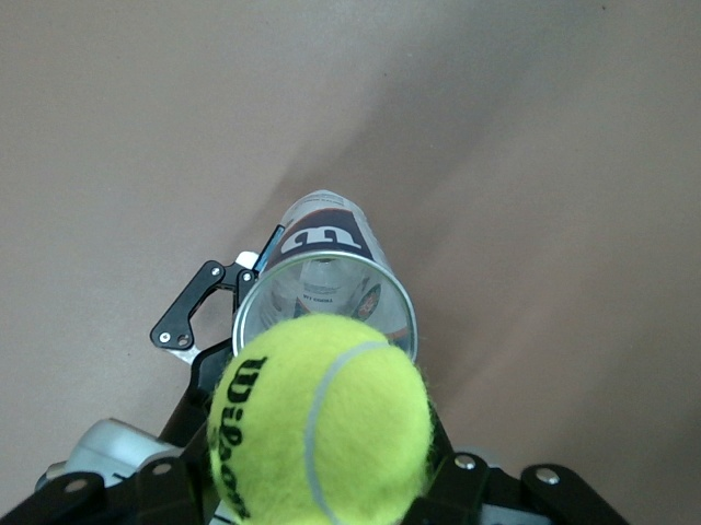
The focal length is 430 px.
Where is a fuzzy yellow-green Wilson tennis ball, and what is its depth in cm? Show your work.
Pixel: (320, 426)
Opposite edges: (209, 419), (429, 419)
Size in the image = 429 - 209 = 220 px
Actual size ≈ 6.2 cm
Depth = focal length * actual size / size in the image = 430 * 6.2 / 220 = 12.1 cm
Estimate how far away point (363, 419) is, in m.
0.112
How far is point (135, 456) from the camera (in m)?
0.147
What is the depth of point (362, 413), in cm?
11.3
